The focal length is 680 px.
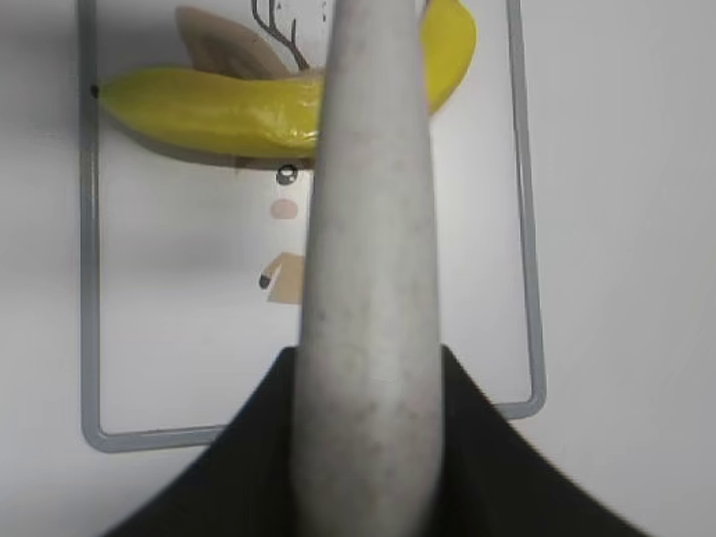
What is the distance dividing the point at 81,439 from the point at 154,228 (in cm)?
10.0

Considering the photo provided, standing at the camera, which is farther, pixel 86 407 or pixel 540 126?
pixel 540 126

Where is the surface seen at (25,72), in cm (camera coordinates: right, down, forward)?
(-15.3, -9.0, 31.9)

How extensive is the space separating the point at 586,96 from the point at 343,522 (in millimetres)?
327

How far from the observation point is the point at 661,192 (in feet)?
1.191

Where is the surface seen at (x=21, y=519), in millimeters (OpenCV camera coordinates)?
(-146, 109, 304)

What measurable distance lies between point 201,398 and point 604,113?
25.3cm

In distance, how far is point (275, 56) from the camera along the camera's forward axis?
1.093 ft

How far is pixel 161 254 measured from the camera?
0.317 meters

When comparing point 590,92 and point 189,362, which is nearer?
point 189,362

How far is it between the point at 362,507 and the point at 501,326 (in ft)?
0.869

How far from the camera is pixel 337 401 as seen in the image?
3.41 inches

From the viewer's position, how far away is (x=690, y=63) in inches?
14.65

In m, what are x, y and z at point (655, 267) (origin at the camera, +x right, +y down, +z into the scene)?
(0.158, -0.001, 0.359)

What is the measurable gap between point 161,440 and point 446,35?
0.755 feet

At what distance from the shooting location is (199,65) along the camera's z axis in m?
0.328

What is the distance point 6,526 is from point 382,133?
292 mm

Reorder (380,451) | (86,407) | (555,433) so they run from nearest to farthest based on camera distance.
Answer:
(380,451), (86,407), (555,433)

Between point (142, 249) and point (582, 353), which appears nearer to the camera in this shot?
point (142, 249)

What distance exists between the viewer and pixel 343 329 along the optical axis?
0.288 ft

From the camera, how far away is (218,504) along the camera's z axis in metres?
0.076

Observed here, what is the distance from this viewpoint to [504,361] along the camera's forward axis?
0.338 meters

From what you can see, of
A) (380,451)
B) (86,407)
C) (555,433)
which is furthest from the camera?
(555,433)
